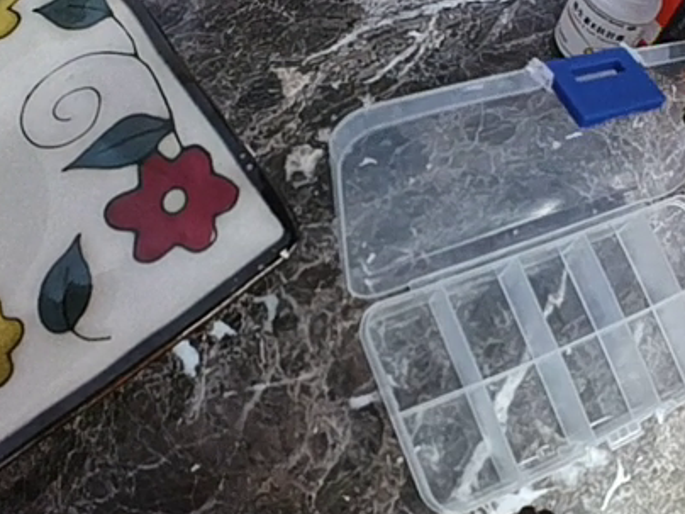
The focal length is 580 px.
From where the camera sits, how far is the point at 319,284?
184mm

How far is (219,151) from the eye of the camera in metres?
0.18

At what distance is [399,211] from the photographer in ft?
0.46

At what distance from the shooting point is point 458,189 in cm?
14.2

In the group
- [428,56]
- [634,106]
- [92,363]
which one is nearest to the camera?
[634,106]

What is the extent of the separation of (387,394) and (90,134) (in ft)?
0.44

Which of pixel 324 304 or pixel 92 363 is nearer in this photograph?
pixel 92 363

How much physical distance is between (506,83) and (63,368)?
0.463 ft

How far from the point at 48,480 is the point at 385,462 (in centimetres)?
10.6

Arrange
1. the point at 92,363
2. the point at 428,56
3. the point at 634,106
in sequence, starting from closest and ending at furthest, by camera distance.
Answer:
1. the point at 634,106
2. the point at 92,363
3. the point at 428,56

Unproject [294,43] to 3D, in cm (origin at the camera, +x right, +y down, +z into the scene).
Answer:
(-2.0, -8.3, 21.7)

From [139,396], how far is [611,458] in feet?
0.49

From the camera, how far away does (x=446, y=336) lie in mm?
176

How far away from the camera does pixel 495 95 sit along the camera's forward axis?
116 millimetres

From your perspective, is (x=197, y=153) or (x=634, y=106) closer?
(x=634, y=106)

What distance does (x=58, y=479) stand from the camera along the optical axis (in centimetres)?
16.0

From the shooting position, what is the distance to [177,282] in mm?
167

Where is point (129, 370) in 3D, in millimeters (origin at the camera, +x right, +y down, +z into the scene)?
(-59, 32, 153)

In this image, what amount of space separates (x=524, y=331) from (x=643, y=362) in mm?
45

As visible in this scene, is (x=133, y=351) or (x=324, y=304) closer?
(x=133, y=351)

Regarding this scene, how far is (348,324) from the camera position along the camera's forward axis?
18.0cm

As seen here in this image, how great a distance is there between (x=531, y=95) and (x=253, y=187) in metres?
0.09

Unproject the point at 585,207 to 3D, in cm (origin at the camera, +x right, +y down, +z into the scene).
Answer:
(8.0, -1.6, 18.1)
